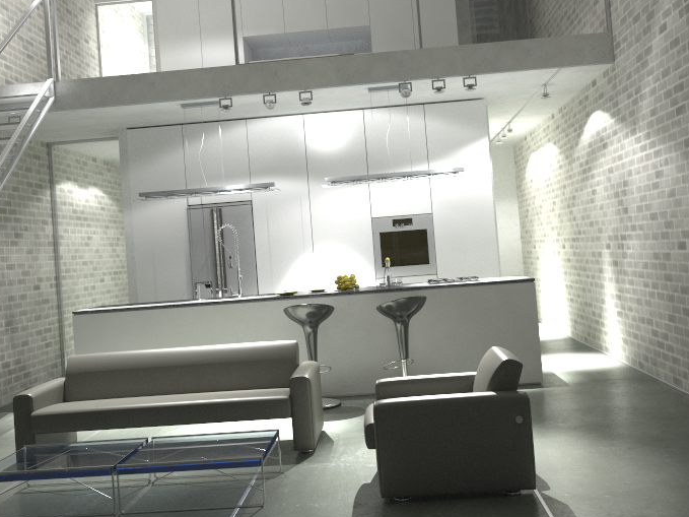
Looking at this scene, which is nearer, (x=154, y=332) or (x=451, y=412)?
(x=451, y=412)

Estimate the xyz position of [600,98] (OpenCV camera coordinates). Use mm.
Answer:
(2683, -1684, 9427)

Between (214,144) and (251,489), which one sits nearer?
(251,489)

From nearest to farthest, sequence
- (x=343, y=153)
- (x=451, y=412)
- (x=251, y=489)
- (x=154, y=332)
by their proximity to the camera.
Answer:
(x=451, y=412)
(x=251, y=489)
(x=154, y=332)
(x=343, y=153)

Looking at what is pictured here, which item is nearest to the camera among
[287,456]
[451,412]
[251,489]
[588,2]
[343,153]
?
[451,412]

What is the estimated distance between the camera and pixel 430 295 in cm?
845

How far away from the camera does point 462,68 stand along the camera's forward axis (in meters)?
8.81

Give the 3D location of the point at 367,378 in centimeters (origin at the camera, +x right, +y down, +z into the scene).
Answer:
(22, 112, 849)

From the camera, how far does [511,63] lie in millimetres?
8786

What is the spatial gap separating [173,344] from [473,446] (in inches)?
174

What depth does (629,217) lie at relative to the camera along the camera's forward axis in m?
8.69

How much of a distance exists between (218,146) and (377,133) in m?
1.87

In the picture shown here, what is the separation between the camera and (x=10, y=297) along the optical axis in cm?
985

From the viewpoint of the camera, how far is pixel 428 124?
10.3 meters

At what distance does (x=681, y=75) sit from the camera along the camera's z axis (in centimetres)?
687

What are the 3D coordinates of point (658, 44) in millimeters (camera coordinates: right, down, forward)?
(2574, -1758, 7363)

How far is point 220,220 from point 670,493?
21.9ft

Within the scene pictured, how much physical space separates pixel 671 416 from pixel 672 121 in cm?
233

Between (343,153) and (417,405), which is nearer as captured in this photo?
(417,405)

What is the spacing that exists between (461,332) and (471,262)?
202cm

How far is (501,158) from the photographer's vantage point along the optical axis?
1594cm

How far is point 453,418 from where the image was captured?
15.8 feet

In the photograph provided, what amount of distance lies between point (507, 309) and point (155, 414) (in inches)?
144
